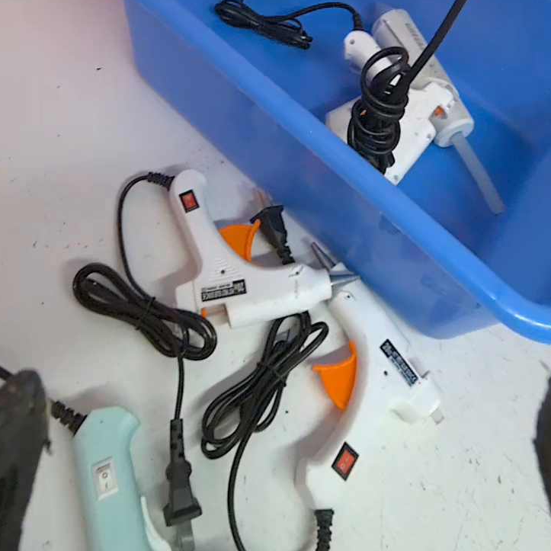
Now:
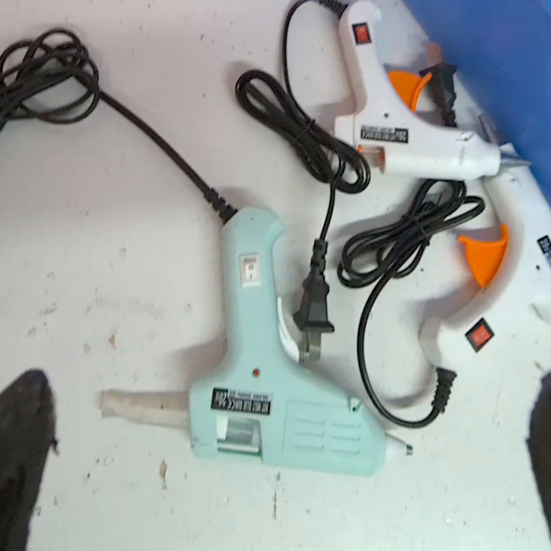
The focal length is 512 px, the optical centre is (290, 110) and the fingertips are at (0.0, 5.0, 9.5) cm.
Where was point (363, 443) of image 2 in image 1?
out of view
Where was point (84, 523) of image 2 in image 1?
out of view
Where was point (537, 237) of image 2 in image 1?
[379, 343]
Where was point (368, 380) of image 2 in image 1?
out of view
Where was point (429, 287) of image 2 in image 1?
[296, 427]
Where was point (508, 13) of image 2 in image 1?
[302, 157]
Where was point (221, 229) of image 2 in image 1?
[72, 443]
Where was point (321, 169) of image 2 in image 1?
[169, 344]
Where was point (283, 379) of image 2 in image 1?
out of view
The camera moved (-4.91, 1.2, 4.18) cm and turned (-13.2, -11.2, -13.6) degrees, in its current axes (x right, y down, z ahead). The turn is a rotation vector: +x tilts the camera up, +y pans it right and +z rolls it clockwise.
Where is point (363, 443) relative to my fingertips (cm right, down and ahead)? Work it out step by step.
Match in image 1: out of view, so can't triangulate
Depth by eye ≈ 24.6 cm
Right of the camera ≈ 3.5 cm
Down from the camera ≈ 15.0 cm
From the fingertips = (right, down, depth) - fingertips = (3.5, 15.0, 24.6) - (0.0, 5.0, 9.5) = (3.5, 10.0, 15.1) cm
Between the fingers? no
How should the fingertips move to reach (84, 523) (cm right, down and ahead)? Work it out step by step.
Match in image 1: out of view, so can't triangulate
Depth by eye ≈ 23.2 cm
Right of the camera ≈ -9.4 cm
Down from the camera ≈ 17.6 cm
From the fingertips = (right, down, depth) - fingertips = (-9.4, 17.6, 23.2) - (0.0, 5.0, 9.5) = (-9.4, 12.6, 13.7) cm
Between the fingers? no
